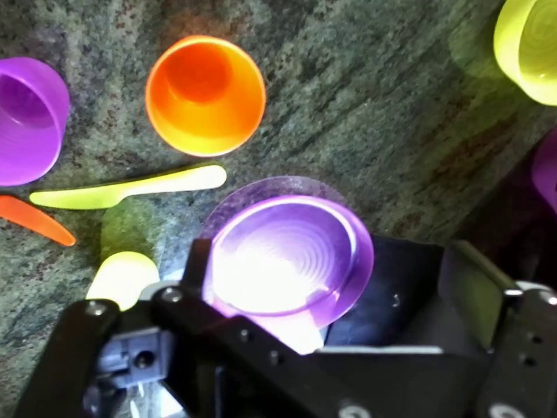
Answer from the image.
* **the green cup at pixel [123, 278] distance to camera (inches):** 14.4
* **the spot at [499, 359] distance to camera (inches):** 3.4
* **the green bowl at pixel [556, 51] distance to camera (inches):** 15.9
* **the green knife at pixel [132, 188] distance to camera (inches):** 14.8
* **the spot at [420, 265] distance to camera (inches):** 19.5
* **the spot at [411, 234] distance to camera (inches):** 19.0
